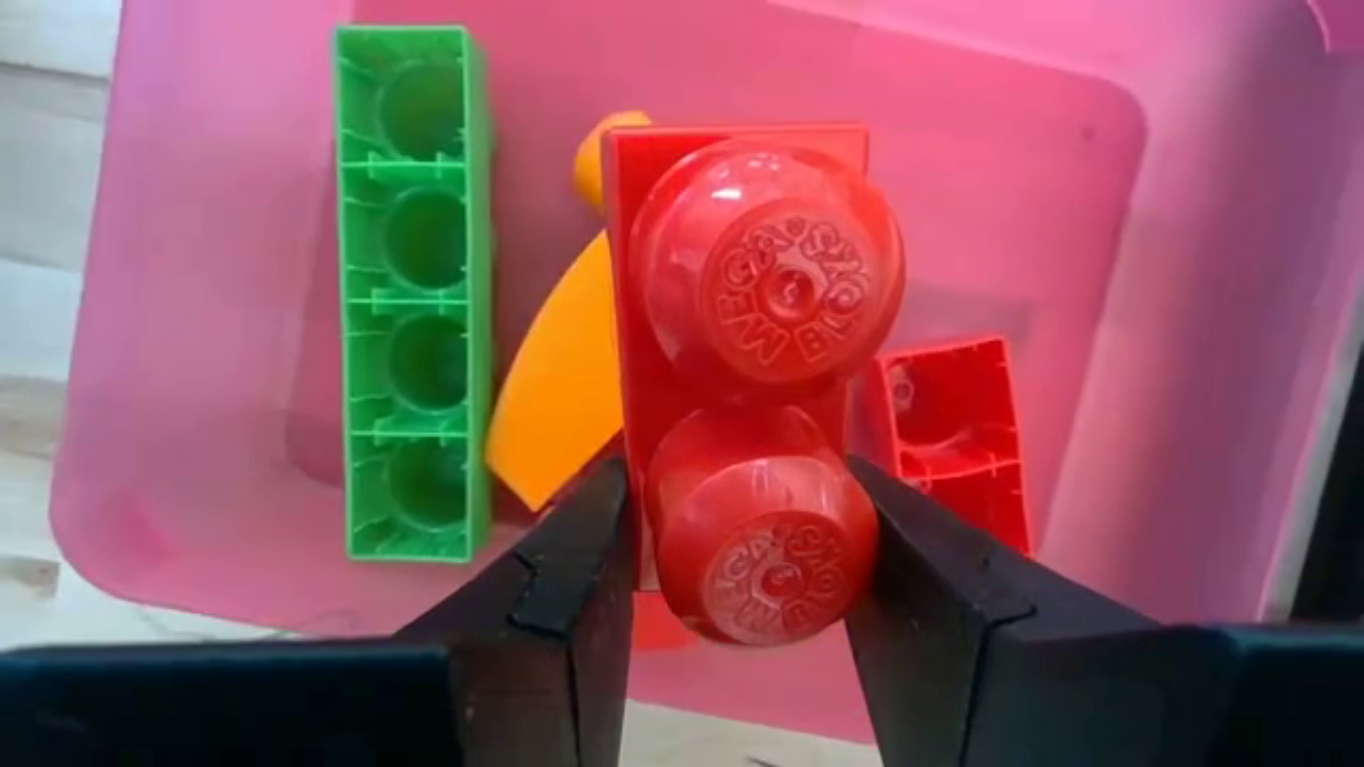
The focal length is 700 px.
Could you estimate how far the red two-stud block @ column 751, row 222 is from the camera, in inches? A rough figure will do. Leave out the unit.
3
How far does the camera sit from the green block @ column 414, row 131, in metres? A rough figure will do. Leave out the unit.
0.17
